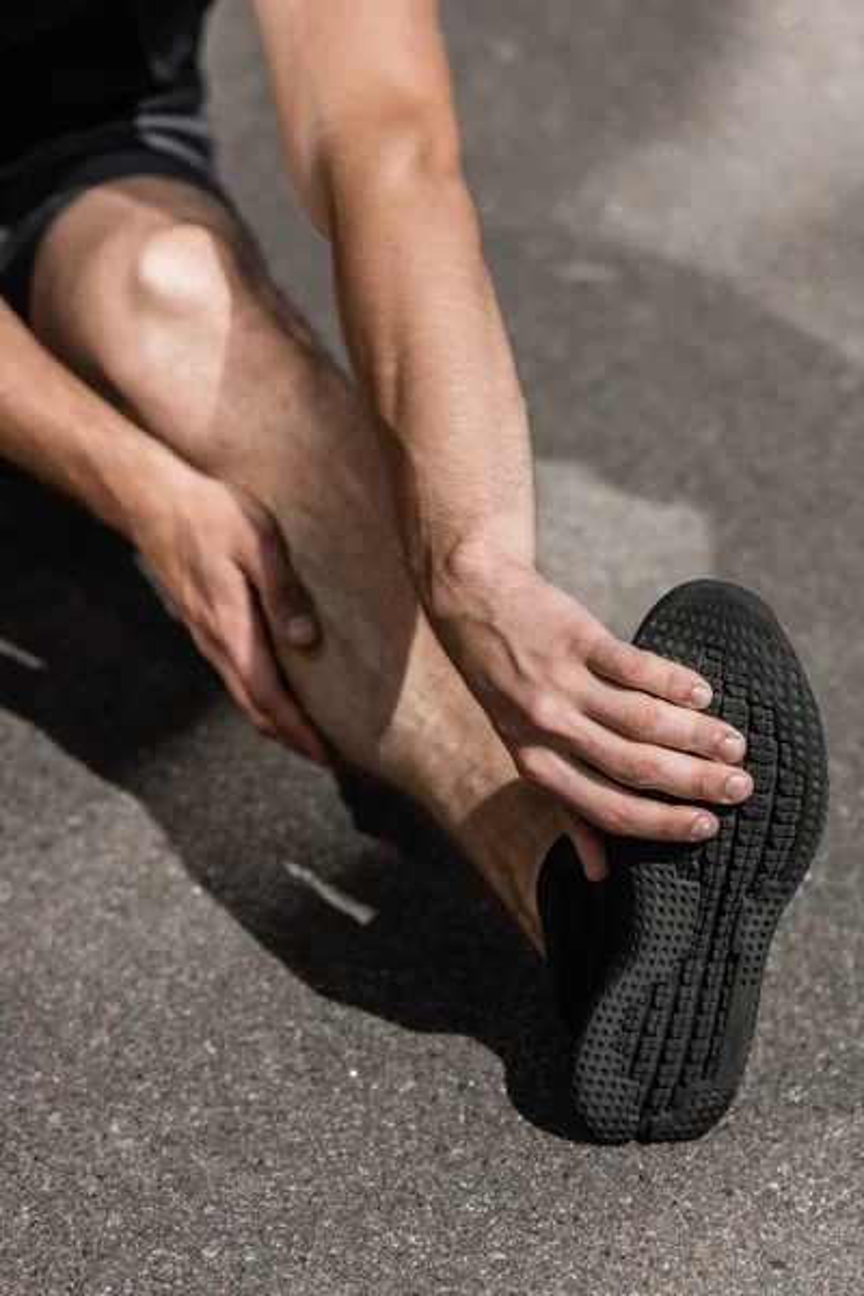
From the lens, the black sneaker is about one hundred thirty-six centimetres away.
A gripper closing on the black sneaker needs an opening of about twelve centimetres.
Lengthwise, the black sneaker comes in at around twenty-eight centimetres.
